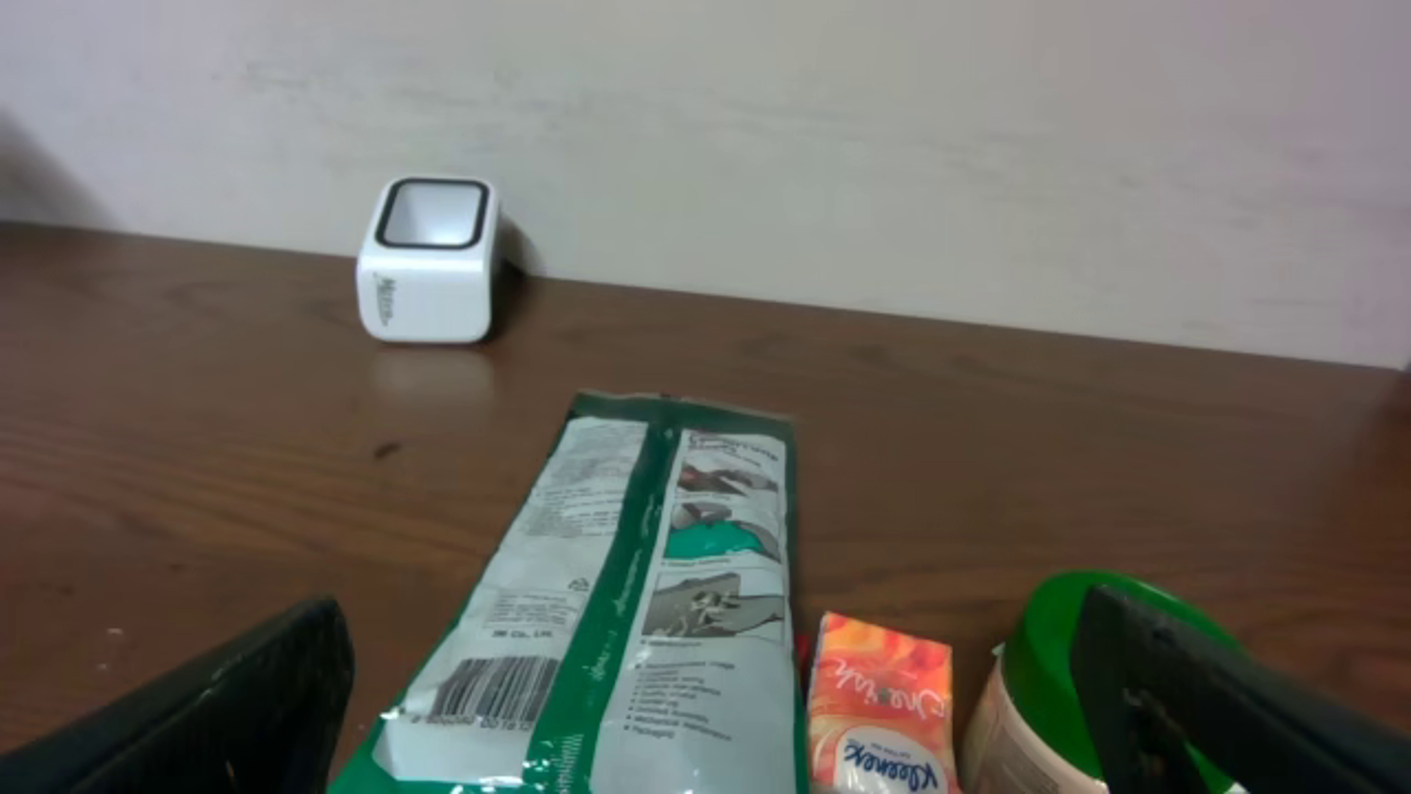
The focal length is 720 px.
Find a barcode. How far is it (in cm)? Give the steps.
Pixel: (492, 695)
Endpoints: (437, 693), (547, 693)
Span in the image = 547 - 437 = 110 px
Physical span: about 3.7 cm
Depth = focal length * physical span / span in the image = 720 * 3.7 / 110 = 24.2 cm
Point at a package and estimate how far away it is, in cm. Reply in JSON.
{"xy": [605, 682], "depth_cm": 23.6}
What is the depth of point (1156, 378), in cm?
55.6
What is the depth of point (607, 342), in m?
0.529
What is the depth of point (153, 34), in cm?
56.0
